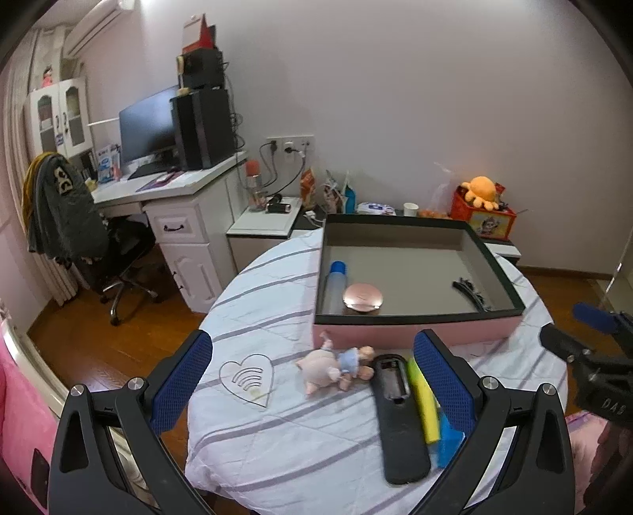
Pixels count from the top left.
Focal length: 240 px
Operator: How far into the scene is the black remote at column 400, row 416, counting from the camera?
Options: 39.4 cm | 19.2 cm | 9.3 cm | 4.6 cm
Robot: 19.2 cm
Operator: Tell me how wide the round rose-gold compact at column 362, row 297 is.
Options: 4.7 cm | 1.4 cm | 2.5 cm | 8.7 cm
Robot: 4.7 cm
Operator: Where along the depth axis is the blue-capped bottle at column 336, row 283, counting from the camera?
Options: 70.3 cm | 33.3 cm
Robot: 33.3 cm
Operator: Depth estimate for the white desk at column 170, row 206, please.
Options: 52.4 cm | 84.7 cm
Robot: 84.7 cm
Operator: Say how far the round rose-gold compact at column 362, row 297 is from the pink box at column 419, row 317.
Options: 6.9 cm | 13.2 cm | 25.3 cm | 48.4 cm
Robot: 6.9 cm
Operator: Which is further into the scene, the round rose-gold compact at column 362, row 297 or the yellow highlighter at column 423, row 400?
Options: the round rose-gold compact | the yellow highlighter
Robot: the round rose-gold compact
